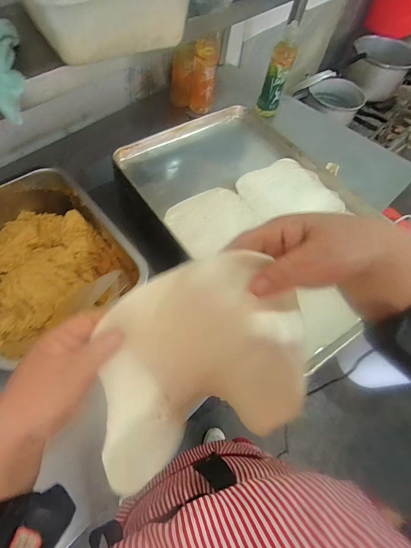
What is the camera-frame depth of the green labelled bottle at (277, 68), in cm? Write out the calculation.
Edges: (295, 20), (263, 116)
Real span across the view: about 30.5 cm
Span in pixels = sqrt((295 - 263)^2 + (116 - 20)^2) = 101 px
Focal length: about 290 px
Distance from the camera = focal length * real span / span in pixels = 290 * 30.5 / 101 = 87.6 cm
